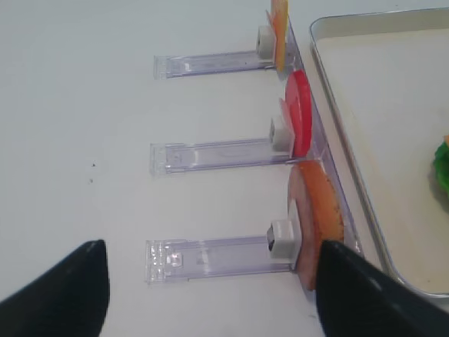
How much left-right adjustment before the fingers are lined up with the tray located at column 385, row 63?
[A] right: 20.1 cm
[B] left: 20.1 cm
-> A
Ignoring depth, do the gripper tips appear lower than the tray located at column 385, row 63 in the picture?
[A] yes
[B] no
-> A
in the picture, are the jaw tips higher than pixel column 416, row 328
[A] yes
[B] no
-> A
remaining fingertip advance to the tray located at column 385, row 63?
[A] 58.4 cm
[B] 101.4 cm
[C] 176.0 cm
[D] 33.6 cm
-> D
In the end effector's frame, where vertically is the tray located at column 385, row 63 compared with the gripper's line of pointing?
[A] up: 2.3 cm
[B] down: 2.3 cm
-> A
